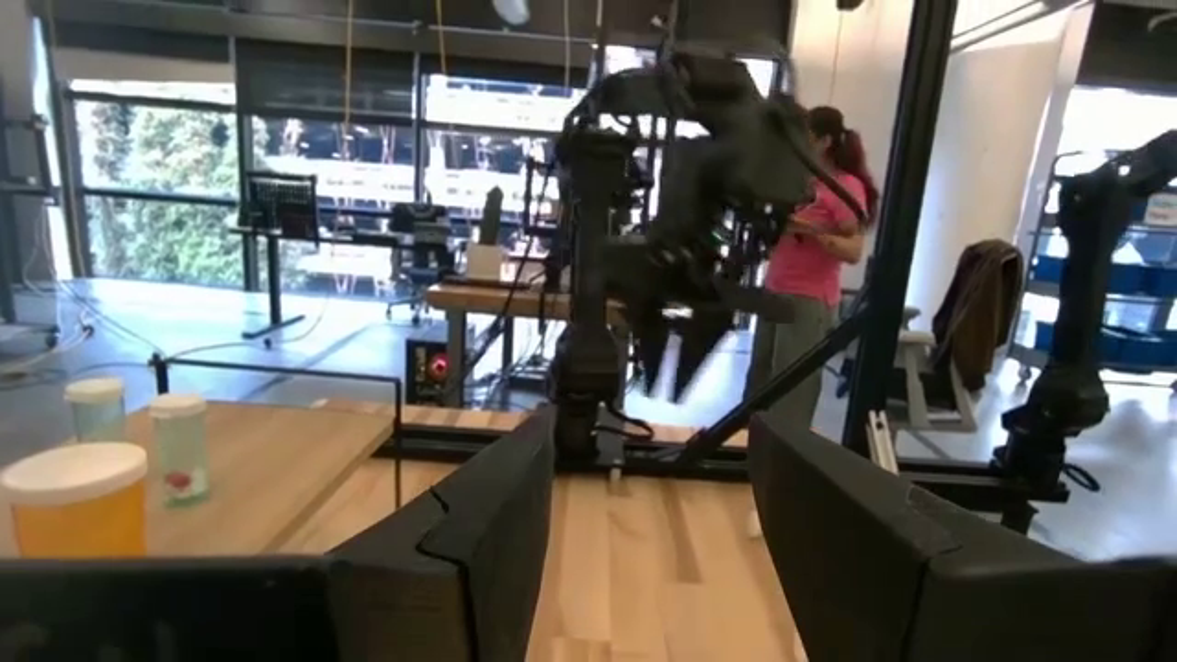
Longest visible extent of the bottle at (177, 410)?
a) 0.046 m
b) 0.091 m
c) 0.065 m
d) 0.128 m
c) 0.065 m
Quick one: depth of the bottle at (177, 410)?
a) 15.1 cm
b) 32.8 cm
b) 32.8 cm
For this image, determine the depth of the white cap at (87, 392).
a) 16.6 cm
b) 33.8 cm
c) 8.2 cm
b) 33.8 cm
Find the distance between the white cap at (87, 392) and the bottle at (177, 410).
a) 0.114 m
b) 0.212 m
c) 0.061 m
c) 0.061 m
